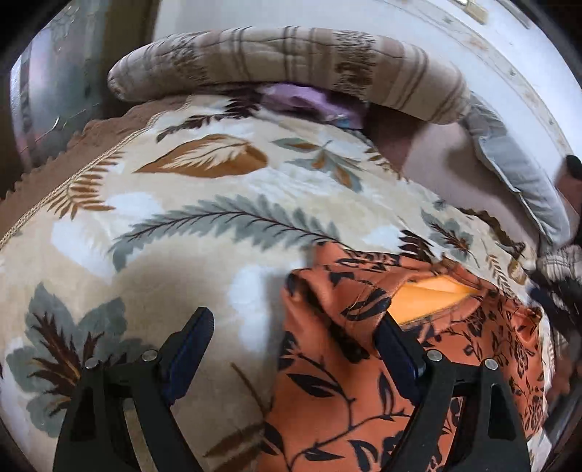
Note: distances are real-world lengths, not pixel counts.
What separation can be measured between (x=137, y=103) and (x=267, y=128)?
352mm

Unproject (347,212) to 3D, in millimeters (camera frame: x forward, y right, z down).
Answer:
(267, 70, -46)

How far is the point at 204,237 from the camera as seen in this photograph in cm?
18.4

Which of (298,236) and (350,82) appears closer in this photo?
(298,236)

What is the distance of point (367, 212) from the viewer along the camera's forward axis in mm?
281

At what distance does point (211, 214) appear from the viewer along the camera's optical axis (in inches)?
7.94

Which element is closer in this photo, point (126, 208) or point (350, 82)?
point (126, 208)

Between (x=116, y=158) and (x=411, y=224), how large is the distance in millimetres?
447

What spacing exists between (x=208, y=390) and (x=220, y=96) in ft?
1.535

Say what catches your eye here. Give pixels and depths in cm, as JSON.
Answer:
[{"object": "cream leaf-print blanket", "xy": [182, 218], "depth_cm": 19.1}, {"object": "striped beige quilt roll", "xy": [291, 62], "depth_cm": 25.5}, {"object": "bed", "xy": [437, 163], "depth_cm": 39.5}]

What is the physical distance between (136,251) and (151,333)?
0.245 feet

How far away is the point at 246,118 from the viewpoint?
13.62 inches

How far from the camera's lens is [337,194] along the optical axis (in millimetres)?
285

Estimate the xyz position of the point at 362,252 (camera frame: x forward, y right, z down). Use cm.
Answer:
(22.3, 7.5, 0.3)

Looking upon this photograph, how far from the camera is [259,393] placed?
0.120m

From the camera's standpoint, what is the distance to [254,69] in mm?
277

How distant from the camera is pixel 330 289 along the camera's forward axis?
0.136 metres

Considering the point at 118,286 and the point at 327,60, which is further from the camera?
the point at 327,60
